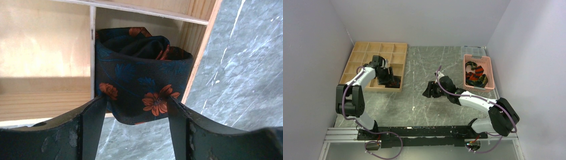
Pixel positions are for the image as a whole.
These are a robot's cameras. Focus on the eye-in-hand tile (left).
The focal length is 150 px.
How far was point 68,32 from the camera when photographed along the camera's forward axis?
15.4 cm

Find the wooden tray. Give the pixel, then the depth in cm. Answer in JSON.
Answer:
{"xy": [199, 45], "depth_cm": 15.5}

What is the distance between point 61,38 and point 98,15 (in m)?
0.045

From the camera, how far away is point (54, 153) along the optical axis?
63mm

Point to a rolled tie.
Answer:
[141,73]

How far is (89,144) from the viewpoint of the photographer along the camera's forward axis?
0.103 m

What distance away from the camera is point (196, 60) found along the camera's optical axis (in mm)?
162

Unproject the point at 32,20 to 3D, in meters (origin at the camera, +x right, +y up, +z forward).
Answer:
(-0.104, 0.057, 0.140)

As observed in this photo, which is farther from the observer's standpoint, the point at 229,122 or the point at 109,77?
the point at 229,122

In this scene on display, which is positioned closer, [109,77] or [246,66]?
[109,77]

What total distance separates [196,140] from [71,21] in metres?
0.154

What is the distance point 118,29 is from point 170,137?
239 millimetres

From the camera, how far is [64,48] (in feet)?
0.526

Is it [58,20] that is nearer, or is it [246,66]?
[58,20]

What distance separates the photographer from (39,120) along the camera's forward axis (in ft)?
0.468

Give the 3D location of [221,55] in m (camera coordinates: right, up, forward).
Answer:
(0.127, 0.040, 0.232)

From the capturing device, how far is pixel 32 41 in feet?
0.487

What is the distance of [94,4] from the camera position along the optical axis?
10.8cm

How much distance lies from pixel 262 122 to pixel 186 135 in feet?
1.414
